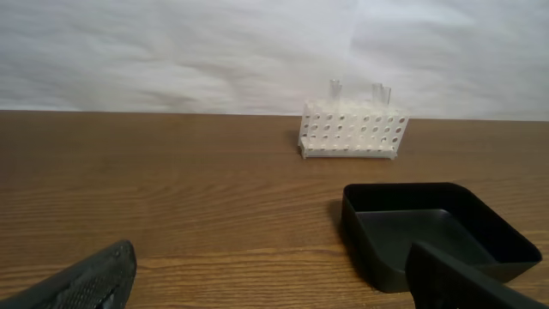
**What's the z-distance of the white backdrop seen at (x=171, y=51) from the camera?
[A] 545mm
[B] 383mm
[C] 775mm
[D] 270mm**
[A] 545mm

**What's the z-distance of the surface at (x=56, y=84) from the camera?
[A] 1122mm
[B] 544mm
[C] 2313mm**
[B] 544mm

**What's the z-distance of the surface at (x=317, y=127) from the camera?
[A] 488mm
[B] 1066mm**
[A] 488mm

